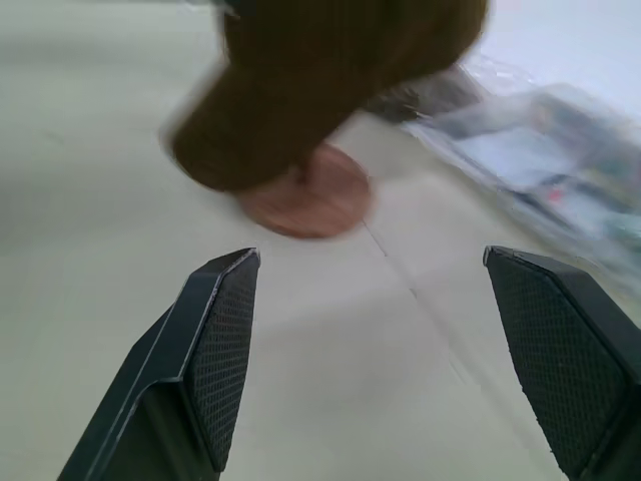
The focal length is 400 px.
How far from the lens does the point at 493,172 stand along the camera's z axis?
46.4 centimetres

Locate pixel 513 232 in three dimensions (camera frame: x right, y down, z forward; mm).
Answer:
(209, -8, 414)

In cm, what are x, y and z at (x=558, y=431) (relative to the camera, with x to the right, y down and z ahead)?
(4.4, 3.4, 7.0)

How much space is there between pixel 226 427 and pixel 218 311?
2.3 cm

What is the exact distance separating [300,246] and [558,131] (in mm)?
403

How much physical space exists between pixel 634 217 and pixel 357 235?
302 mm

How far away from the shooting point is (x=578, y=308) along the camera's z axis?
2.63 inches

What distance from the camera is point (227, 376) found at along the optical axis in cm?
7.4

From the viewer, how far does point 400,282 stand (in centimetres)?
34.4

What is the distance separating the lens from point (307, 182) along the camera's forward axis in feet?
1.310

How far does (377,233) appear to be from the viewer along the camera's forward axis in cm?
38.3

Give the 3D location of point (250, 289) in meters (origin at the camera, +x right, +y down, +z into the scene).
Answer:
(-0.015, 0.012, 0.094)

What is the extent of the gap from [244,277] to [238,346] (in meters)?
0.015

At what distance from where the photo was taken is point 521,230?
41.7cm

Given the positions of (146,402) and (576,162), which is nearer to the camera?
(146,402)

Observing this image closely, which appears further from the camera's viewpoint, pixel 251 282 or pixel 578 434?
pixel 251 282

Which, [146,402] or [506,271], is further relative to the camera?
[506,271]

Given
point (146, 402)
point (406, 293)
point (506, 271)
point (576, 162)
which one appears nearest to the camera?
point (146, 402)

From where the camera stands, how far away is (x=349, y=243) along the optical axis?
0.368 metres

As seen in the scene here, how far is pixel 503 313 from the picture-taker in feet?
0.303

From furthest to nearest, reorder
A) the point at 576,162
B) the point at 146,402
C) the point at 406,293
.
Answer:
the point at 576,162 → the point at 406,293 → the point at 146,402

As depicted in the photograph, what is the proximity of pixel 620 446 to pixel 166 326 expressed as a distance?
2.92 inches

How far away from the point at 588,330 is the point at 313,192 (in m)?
0.341
